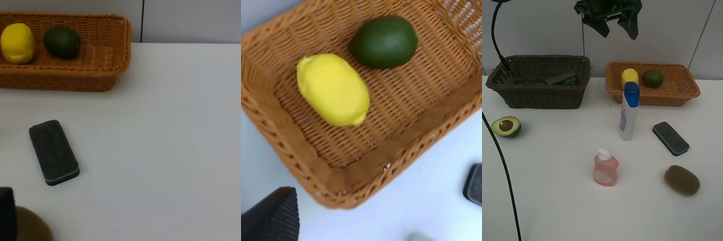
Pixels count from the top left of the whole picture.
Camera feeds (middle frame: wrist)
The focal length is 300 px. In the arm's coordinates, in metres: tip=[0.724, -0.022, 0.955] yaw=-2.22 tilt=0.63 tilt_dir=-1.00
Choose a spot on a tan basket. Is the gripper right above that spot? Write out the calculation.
Tan basket: pixel (390, 166)
Going straight down, the gripper lands at: (347, 186)
Offset right in the picture ≈ 0.040 m
Offset up in the picture ≈ 0.018 m
Picture right, in the arm's axes = (cos(yaw), sin(yaw)) = (cos(-2.22), sin(-2.22)) = (-0.605, -0.797)
Picture up, in the arm's axes = (-sin(yaw), cos(yaw)) = (0.797, -0.605)
Move = offset right · picture right + offset up · picture up = 0.040 · (-0.605, -0.797) + 0.018 · (0.797, -0.605) = (-0.010, -0.043) m
Target = tip + move = (0.724, -0.022) + (-0.010, -0.043) = (0.714, -0.065) m
Length of the move = √((-0.010)² + (-0.043)²) = 0.044 m
Lined up (within 0.02 m)? 0.044 ≥ 0.02, so no
